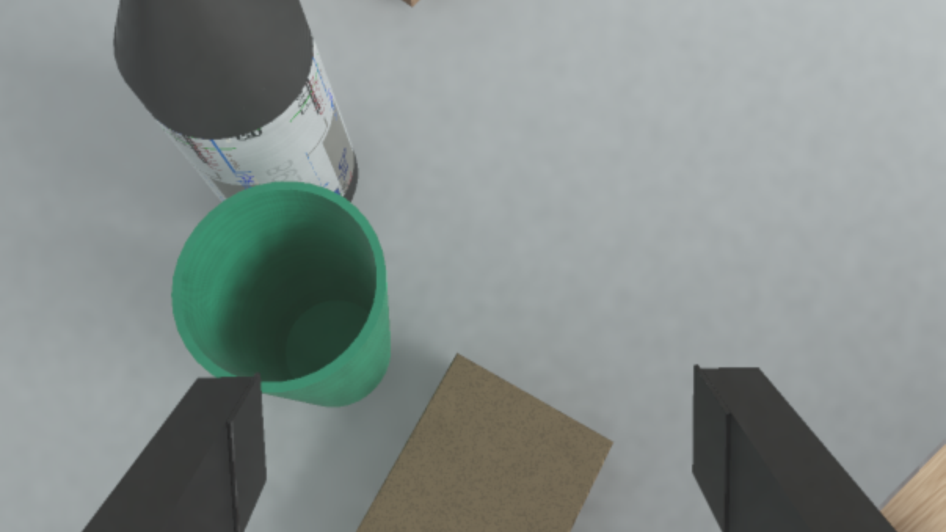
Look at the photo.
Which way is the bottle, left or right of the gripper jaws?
left

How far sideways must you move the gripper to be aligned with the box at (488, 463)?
right: 7 mm

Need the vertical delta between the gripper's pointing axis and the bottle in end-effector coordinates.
up: 68 mm

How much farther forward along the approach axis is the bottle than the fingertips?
roughly 110 mm

